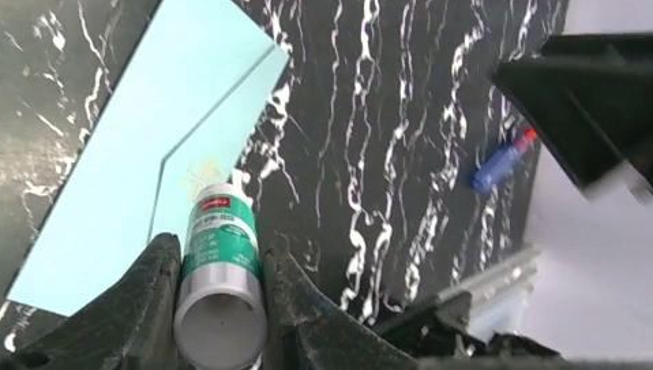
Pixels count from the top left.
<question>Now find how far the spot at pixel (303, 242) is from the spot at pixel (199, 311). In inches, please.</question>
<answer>~14.9 inches</answer>
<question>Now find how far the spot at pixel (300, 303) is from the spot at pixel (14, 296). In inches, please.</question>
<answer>~10.5 inches</answer>
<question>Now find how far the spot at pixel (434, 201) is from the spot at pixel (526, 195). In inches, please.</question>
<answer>~9.4 inches</answer>
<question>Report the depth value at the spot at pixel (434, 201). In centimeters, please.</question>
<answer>~64.1 centimeters</answer>
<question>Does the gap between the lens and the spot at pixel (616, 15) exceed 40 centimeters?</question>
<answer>yes</answer>
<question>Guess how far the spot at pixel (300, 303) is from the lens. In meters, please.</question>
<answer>~0.101 meters</answer>
